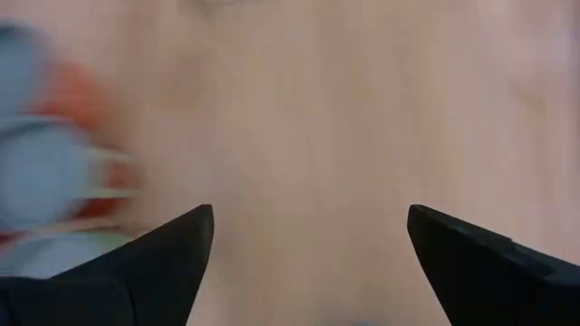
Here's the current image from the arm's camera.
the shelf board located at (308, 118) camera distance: 19 cm.
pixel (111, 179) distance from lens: 19 cm.
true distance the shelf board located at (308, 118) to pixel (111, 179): 13 cm.
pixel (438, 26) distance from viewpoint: 20 cm.
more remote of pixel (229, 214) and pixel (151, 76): Pixel (151, 76).
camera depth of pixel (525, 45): 26 cm.
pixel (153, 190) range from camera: 22 cm.
